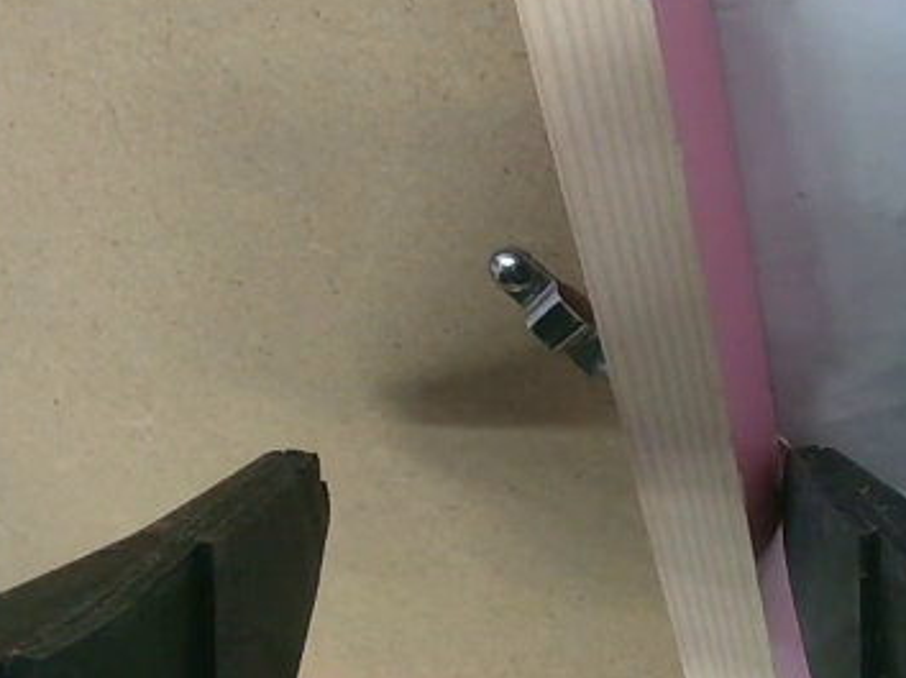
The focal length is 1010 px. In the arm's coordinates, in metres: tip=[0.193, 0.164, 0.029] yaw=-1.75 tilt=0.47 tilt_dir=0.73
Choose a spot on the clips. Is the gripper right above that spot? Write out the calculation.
Clips: at (551, 305)
Where the gripper would land: (581, 427)
Gap right in the picture ~ -0.003 m
Gap up in the picture ~ 0.023 m
Picture right, in the arm's axes = (cos(yaw), sin(yaw)) = (cos(-1.75), sin(-1.75)) = (-0.178, -0.984)
Picture up, in the arm's axes = (-sin(yaw), cos(yaw)) = (0.984, -0.178)
Move = gap right * picture right + gap up * picture up = -0.003 * (-0.178, -0.984) + 0.023 * (0.984, -0.178) = (0.023, -0.001) m
New position = tip + move = (0.193, 0.164) + (0.023, -0.001) = (0.216, 0.163) m
Length of the move = sqrt(0.023**2 + (-0.001)**2) = 0.023 m
Lined up (within 0.02 m)? 0.023 >= 0.02, so no
